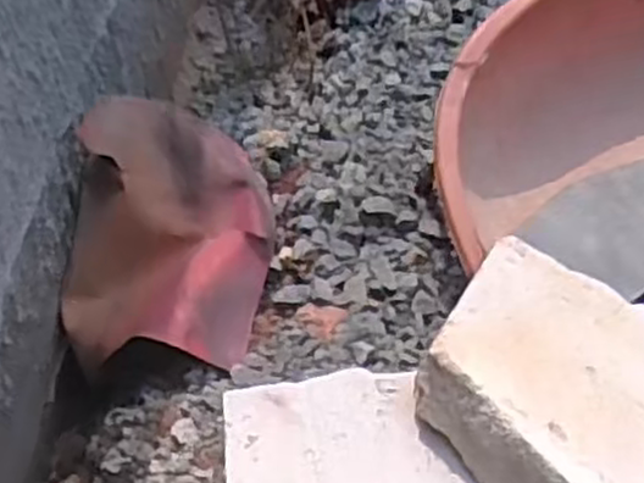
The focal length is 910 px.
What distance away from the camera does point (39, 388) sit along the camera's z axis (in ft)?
3.074

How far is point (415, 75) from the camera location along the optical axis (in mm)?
1085

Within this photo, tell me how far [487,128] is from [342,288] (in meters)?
0.219

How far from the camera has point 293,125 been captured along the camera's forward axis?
1135 millimetres

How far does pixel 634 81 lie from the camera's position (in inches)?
37.12

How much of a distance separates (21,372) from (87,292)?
0.121 m

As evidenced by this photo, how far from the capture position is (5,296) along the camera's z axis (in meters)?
0.837

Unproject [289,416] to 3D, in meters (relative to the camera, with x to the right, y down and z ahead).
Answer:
(-0.025, 0.134, 0.697)

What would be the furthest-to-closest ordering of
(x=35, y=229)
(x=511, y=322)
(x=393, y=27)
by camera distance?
(x=393, y=27)
(x=35, y=229)
(x=511, y=322)

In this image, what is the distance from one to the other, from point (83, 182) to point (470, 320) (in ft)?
1.705

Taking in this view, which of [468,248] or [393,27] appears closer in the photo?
[468,248]

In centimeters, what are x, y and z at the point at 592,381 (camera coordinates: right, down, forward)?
(19.5, 10.1, 65.8)

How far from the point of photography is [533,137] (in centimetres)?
94.5

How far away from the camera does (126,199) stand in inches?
37.39

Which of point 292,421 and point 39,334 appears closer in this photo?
point 292,421

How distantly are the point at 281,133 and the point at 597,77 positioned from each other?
0.388m

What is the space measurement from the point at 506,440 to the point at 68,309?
20.89 inches

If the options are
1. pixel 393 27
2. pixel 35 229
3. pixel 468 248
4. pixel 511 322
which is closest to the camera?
pixel 511 322

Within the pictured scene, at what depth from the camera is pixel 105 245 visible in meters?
0.966

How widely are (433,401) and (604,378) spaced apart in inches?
4.95

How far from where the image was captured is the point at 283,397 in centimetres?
70.9

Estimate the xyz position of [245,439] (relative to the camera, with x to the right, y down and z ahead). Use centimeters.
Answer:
(-5.7, 14.9, 68.3)
